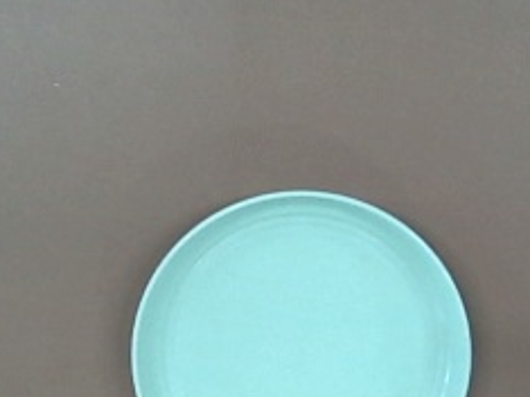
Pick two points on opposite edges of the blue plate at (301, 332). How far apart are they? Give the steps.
Real size ≈ 19.7 cm
Opposite edges: (134, 355), (470, 355)
Size in the image = 470 - 134 = 336 px
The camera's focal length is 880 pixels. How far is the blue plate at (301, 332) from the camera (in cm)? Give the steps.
Depth = focal length × real size / size in the image = 880 × 19.7 / 336 = 51.6 cm
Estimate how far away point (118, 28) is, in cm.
49.6
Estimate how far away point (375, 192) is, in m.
0.51
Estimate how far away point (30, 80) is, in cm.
50.3
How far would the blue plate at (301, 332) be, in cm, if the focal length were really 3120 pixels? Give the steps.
Depth = focal length × real size / size in the image = 3120 × 19.7 / 336 = 182.9 cm
